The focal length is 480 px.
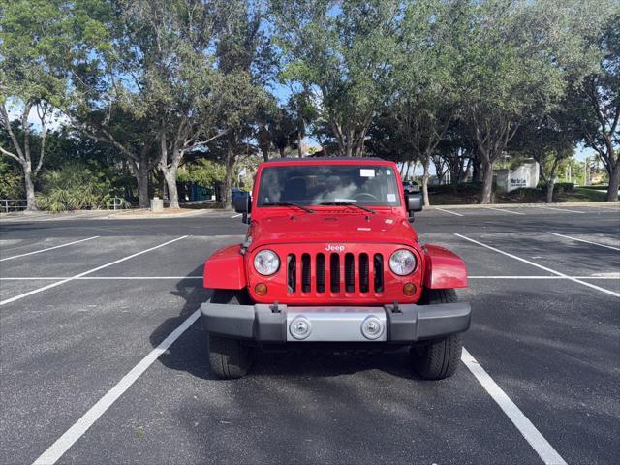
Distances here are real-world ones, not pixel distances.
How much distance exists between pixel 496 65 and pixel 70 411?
78.0 ft

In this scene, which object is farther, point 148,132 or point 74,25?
point 148,132

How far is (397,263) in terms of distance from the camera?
3.54m

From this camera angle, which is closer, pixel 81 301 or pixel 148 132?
pixel 81 301

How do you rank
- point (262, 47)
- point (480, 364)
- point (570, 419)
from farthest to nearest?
point (262, 47) → point (480, 364) → point (570, 419)

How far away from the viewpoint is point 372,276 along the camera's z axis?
3477 mm

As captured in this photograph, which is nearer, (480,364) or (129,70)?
(480,364)

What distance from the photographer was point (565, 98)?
28891mm

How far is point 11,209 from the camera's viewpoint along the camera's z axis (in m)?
33.5

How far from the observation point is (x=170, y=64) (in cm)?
2553

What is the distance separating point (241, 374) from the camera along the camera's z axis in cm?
390

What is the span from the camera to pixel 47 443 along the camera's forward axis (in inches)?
121

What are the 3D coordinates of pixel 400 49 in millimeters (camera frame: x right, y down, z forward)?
(4064, -8192, 21516)

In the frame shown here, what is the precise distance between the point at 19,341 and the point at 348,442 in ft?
12.9

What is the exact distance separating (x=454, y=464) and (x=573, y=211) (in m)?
23.6

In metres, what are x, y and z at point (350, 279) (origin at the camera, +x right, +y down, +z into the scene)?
(0.29, 0.34, 3.51)

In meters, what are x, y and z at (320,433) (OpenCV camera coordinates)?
(0.07, 1.32, 3.14)

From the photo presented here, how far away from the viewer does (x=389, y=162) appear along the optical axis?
4.93 metres

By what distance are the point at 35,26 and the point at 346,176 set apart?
26493 millimetres

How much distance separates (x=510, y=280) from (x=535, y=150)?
97.8 feet

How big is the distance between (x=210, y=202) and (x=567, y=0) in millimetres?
30824

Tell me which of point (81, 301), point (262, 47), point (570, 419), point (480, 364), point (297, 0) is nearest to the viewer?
point (570, 419)

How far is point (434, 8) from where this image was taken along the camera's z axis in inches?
878
